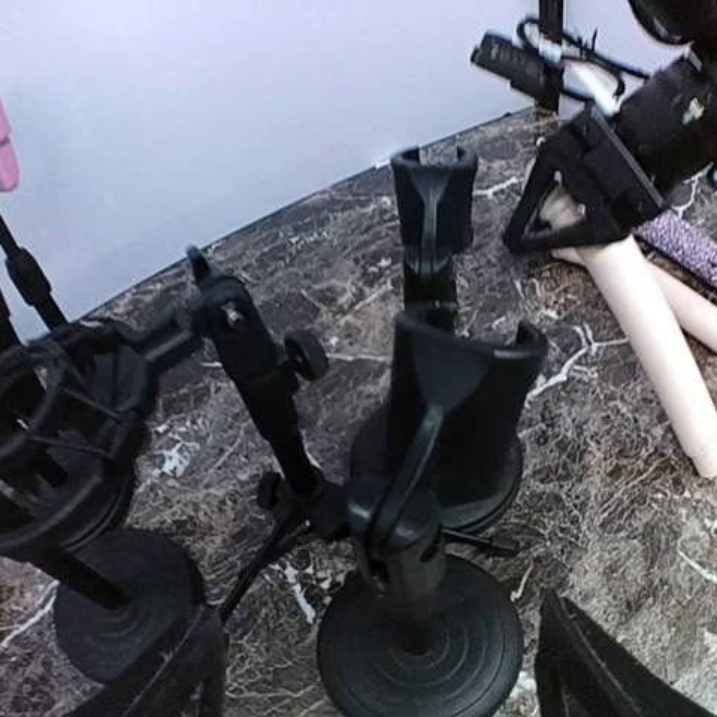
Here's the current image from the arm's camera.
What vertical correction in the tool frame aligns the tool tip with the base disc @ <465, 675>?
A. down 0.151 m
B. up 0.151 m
A. down 0.151 m
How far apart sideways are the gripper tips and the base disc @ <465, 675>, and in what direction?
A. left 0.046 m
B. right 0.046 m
B. right 0.046 m
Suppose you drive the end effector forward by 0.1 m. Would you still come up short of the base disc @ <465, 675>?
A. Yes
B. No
B. No
